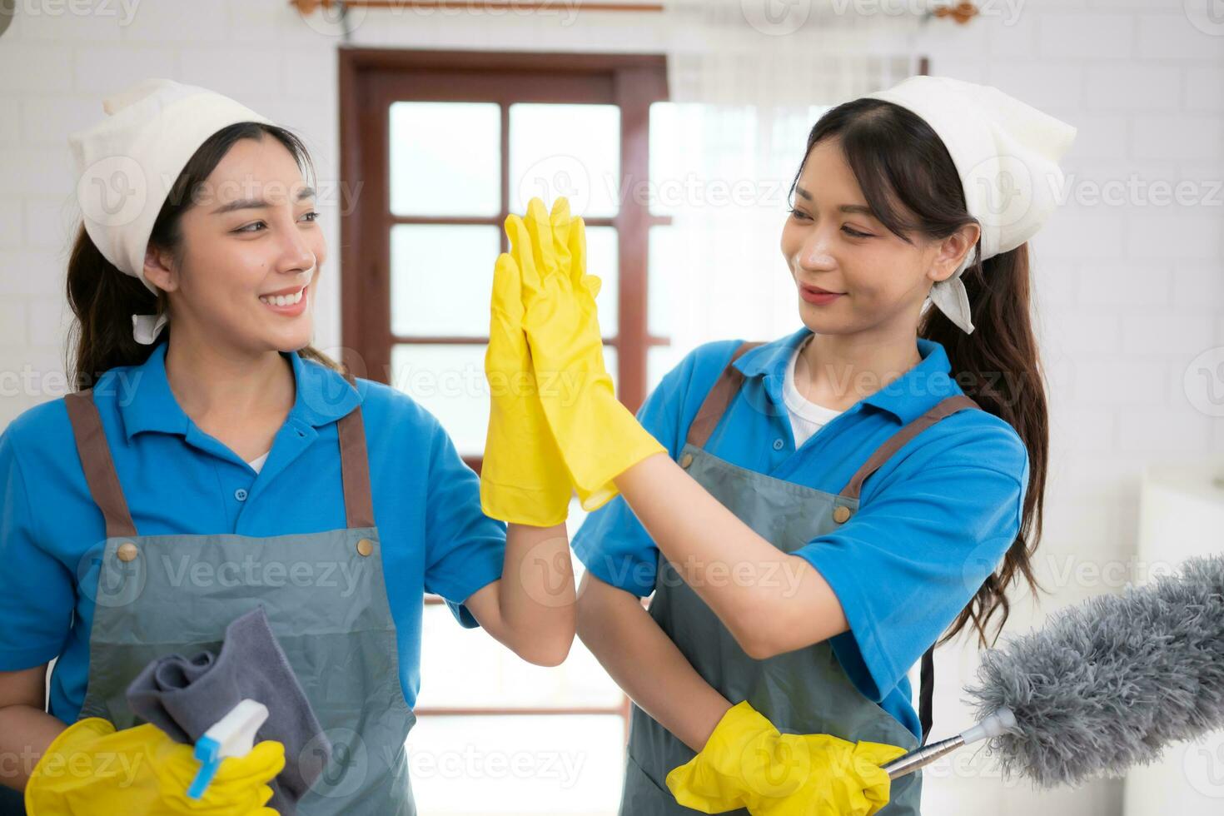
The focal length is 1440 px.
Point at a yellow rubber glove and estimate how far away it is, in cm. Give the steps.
Pixel: (572, 354)
Edges: (533, 200), (609, 500)
Span in pixels = sqrt((609 - 533)**2 + (500 - 200)**2) = 309 px
True span ~ 22.5 cm
Depth = focal length * true span / span in pixels = 1440 * 22.5 / 309 = 104.9 cm
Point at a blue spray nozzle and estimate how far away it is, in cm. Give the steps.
Pixel: (226, 742)
Edges: (187, 797), (258, 703)
Span in pixels = sqrt((258 - 187)**2 + (797 - 703)**2) = 118 px
True span ~ 7.7 cm
Depth = focal length * true span / span in pixels = 1440 * 7.7 / 118 = 94.0 cm
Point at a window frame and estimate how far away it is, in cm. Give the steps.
Pixel: (377, 214)
Edges: (480, 52), (529, 714)
Span in pixels = sqrt((529 - 480)**2 + (714 - 52)**2) = 664 px
True span ~ 97.8 cm
Depth = focal length * true span / span in pixels = 1440 * 97.8 / 664 = 212.1 cm
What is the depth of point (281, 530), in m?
1.094
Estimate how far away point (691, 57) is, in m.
1.993
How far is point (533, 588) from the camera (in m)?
1.095
